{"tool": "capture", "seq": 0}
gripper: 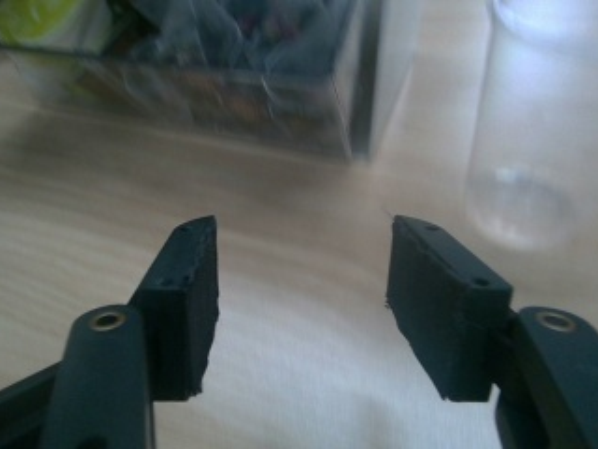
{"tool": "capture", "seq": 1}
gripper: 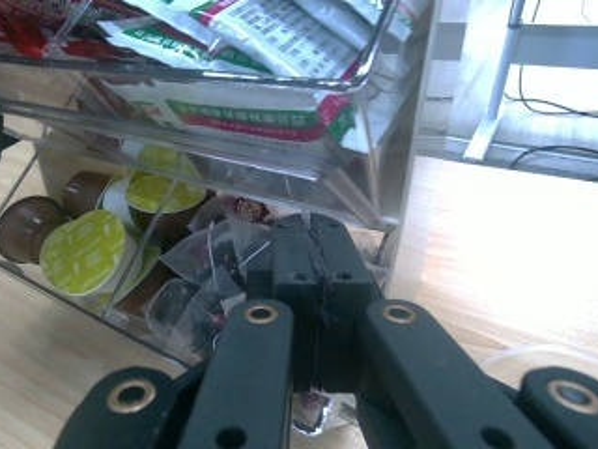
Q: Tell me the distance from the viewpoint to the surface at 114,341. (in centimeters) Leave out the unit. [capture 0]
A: 6.0
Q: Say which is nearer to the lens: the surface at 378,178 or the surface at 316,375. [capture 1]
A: surface at 316,375
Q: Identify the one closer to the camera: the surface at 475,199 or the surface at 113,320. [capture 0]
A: surface at 113,320
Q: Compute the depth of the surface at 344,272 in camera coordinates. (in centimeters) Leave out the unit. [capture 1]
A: 8.4
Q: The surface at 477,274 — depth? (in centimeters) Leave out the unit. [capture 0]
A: 7.6
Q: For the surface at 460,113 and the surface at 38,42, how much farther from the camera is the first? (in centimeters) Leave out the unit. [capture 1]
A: 172.3
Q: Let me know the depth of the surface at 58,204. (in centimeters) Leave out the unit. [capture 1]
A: 28.9
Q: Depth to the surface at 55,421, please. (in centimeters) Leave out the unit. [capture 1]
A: 24.4
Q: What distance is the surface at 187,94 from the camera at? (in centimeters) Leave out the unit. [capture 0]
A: 20.4
